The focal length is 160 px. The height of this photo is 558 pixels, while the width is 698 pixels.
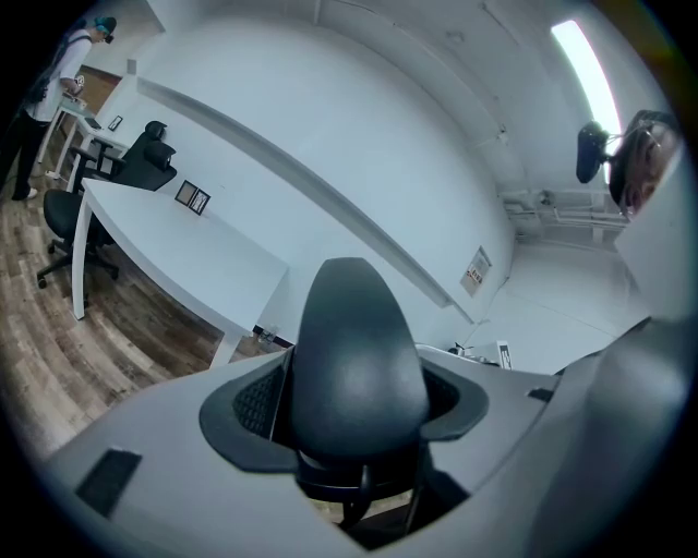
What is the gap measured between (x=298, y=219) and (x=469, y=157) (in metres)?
1.898

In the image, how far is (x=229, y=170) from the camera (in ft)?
3.193

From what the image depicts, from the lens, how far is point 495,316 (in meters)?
1.747

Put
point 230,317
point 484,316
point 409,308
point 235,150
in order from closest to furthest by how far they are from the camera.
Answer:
point 230,317 → point 235,150 → point 409,308 → point 484,316

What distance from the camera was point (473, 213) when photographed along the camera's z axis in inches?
57.55

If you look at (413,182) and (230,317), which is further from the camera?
(413,182)

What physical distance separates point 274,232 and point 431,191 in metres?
1.381

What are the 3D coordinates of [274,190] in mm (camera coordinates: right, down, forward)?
(-561, -663, 1101)

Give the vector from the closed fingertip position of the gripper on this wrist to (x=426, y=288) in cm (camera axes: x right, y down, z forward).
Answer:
(82.7, 6.4, 153.5)

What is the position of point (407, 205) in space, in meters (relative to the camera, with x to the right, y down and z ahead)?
(0.486, -0.594, 1.249)

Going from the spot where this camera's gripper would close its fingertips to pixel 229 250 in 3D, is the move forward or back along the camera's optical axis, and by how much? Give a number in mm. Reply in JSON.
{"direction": "forward", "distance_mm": 628}

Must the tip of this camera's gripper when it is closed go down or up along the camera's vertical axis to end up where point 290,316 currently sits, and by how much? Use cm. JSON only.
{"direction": "down", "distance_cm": 29.1}

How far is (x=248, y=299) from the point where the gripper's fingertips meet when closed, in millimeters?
537

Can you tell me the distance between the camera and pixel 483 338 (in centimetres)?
172.9

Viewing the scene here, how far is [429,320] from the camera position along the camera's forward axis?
1.771m

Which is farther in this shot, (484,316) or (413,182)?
(484,316)

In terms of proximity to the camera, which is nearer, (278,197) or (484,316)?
(278,197)

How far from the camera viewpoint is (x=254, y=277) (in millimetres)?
691

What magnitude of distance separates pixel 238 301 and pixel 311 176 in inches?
41.54

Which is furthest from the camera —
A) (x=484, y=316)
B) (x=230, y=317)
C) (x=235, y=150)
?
(x=484, y=316)

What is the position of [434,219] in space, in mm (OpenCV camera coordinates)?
(783, -525, 1347)

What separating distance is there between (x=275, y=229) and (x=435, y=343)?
2221 mm

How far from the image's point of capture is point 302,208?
1.186 metres

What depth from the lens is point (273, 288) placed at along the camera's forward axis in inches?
28.64

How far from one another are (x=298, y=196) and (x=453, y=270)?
1.615m

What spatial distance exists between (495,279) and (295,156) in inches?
105.76

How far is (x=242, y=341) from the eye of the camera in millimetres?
1106
